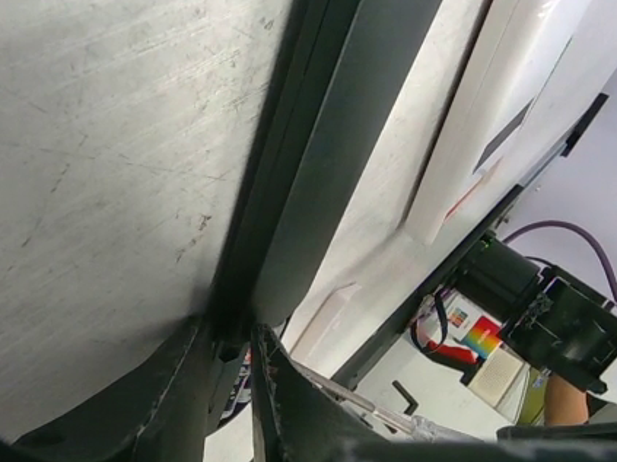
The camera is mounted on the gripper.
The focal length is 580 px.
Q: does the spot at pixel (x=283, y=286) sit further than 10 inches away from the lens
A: nope
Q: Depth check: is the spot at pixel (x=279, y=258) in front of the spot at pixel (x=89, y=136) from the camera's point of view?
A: nope
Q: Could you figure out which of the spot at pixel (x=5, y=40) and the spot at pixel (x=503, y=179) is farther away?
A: Between the spot at pixel (x=5, y=40) and the spot at pixel (x=503, y=179), the greater distance from the camera belongs to the spot at pixel (x=503, y=179).
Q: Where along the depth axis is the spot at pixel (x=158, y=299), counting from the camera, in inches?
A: The camera sees the spot at pixel (x=158, y=299) at a depth of 4.8 inches.
